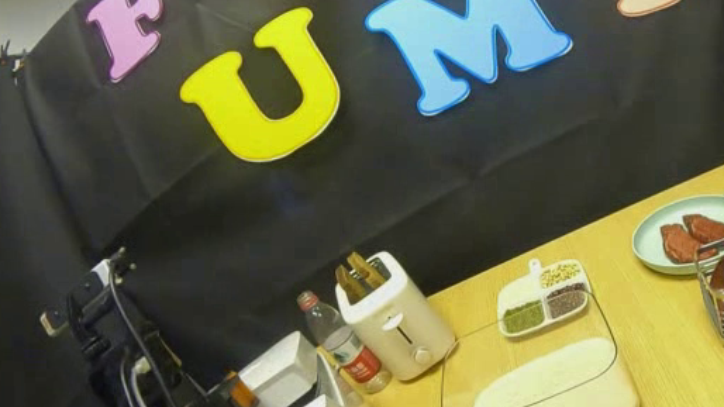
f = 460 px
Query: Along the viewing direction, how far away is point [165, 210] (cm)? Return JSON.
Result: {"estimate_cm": 102.2}
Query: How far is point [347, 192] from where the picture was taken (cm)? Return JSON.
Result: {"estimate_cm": 97.1}
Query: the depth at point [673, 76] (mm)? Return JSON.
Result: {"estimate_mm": 769}
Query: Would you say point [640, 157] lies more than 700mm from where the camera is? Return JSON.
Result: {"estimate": true}
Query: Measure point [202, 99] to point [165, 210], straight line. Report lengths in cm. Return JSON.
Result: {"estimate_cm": 29.7}
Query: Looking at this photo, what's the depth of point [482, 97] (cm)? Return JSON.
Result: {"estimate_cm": 88.5}
